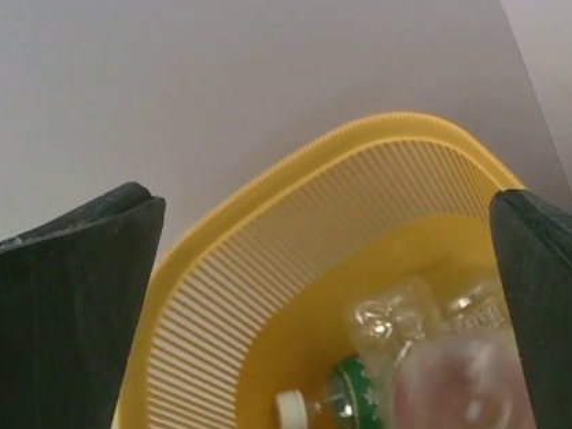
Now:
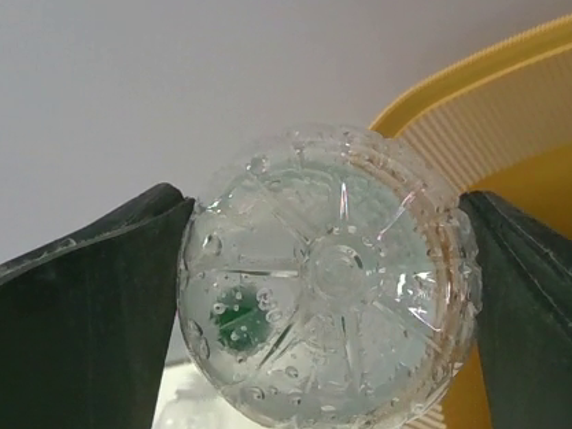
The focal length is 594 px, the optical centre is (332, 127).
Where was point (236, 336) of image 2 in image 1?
moved
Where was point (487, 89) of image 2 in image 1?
[254, 226]
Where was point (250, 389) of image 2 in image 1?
out of view
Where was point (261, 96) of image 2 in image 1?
hidden
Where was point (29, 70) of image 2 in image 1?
out of view
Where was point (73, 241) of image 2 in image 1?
on the gripper
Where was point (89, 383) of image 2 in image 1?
on the gripper
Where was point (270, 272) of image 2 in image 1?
out of view
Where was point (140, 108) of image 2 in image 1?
out of view
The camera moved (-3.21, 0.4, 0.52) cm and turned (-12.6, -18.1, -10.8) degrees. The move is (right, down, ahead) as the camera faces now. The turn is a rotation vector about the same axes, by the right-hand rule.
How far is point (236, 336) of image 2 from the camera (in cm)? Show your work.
In image 1: it moved, so can't triangulate
Depth ≈ 11.8 cm
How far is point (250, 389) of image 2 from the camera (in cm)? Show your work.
In image 1: out of view, so can't triangulate
Depth ≈ 11.7 cm
